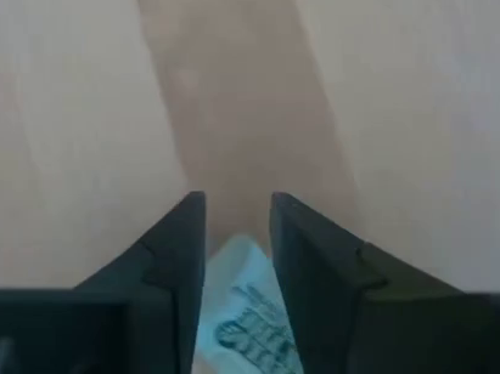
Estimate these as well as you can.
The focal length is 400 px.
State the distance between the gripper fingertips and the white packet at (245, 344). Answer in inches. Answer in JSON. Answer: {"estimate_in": 1.4}
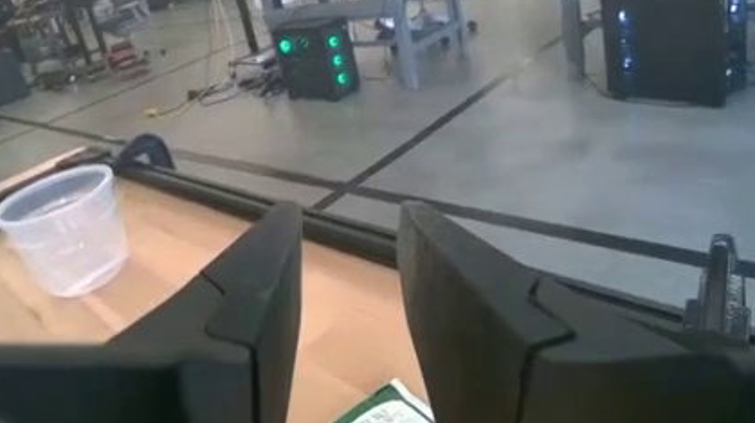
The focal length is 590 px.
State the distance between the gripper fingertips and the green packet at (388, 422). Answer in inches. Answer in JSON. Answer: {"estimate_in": 9.1}
